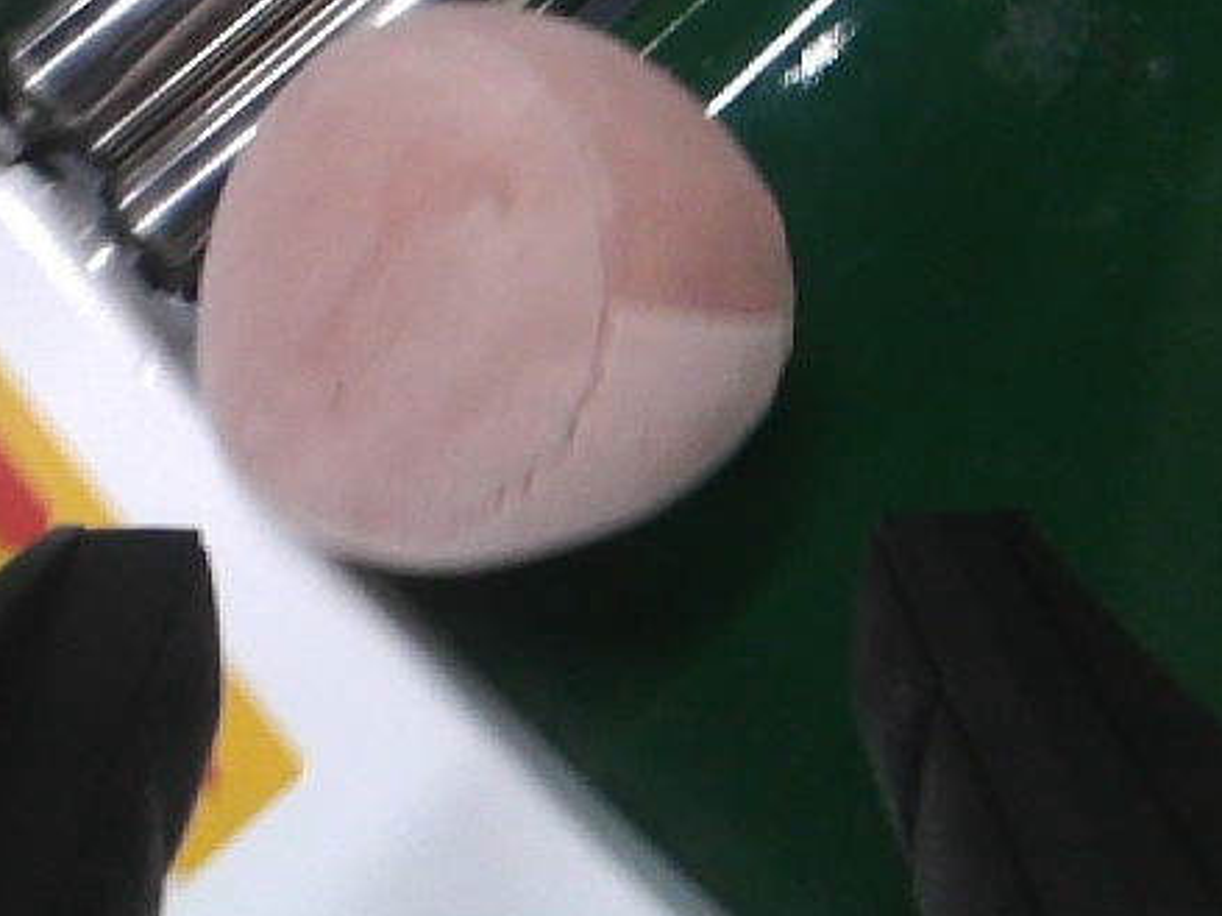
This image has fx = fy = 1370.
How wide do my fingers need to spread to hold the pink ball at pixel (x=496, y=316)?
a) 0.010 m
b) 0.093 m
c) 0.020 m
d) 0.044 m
b
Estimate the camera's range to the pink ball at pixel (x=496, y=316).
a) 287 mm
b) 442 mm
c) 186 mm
c
